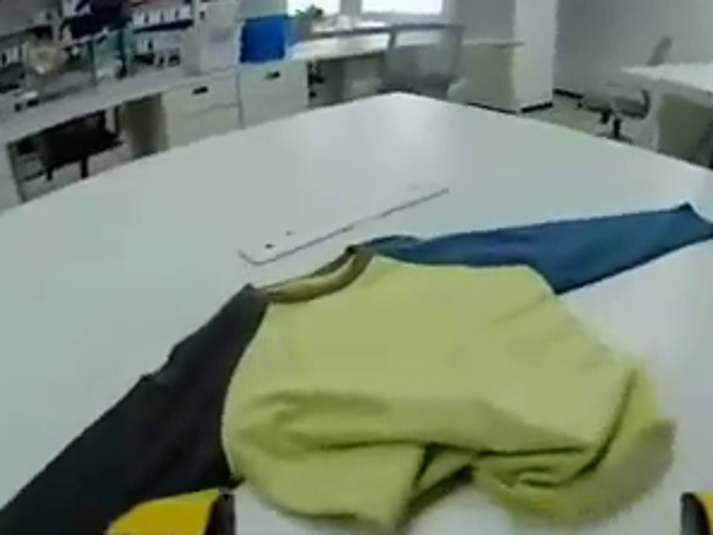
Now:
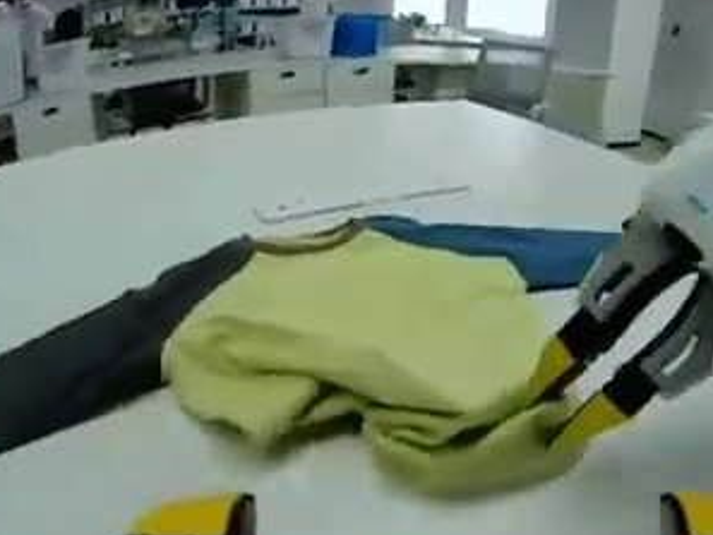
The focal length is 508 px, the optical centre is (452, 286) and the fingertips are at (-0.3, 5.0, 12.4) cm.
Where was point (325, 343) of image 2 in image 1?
[404, 401]
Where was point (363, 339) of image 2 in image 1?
[448, 388]
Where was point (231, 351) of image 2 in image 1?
[297, 429]
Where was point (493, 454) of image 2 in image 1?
[618, 474]
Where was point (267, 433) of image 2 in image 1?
[389, 514]
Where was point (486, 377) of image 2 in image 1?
[586, 402]
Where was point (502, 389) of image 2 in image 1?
[607, 409]
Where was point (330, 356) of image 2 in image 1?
[422, 416]
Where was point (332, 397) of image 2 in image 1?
[437, 457]
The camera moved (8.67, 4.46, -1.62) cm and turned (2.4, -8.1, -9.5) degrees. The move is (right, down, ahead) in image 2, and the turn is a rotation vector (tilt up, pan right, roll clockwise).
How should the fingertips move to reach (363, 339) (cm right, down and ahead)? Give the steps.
Match in image 1: (448, 388)
Lens distortion: small
Without the rotation = (448, 388) rotated by (-2.4, 8.1, 9.5) degrees = (501, 415)
Parallax in x = 501 - 363 = 138 px
Pixels from centre = 501 - 452 = 49 px
Depth = (focal length * move right - pixels from centre * move ahead) / parallax = (508 * 8.67 - 49 * (-1.62)) / 138 = (4404.36 - (-79.38)) / 138 = 4483.74 / 138 = 32.5 cm
Right of the camera = (x - centre x) * depth / focal length = (363 - 452) * 32.5 / 508 = -5.7 cm
Down from the camera = (y - centre y) * depth / focal length = (339 - 286) * 32.5 / 508 = 3.4 cm
Offset = (right, down, depth) - fingertips = (-5.7, 3.4, 32.5) - (-0.3, 5.0, 12.4) = (-5.4, -1.6, 20.1) cm
Is that point where the fingertips would close? no
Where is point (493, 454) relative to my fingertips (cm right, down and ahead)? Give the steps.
Match in image 1: (618, 474)
Lens distortion: noticeable, but triangulation still works here
Without the rotation = (618, 474) rotated by (-2.4, 8.1, 9.5) degrees = (667, 543)
Parallax in x = 667 - 493 = 174 px
Pixels from centre = 667 - 452 = 215 px
Depth = (focal length * move right - pixels from centre * move ahead) / parallax = (508 * 8.67 - 215 * (-1.62)) / 174 = (4404.36 - (-348.3)) / 174 = 4752.66 / 174 = 27.3 cm
Right of the camera: about 2.3 cm
Down from the camera: about 9.4 cm
Offset = (right, down, depth) - fingertips = (2.3, 9.4, 27.3) - (-0.3, 5.0, 12.4) = (2.6, 4.4, 14.9) cm
Is that point where the fingertips would close? no
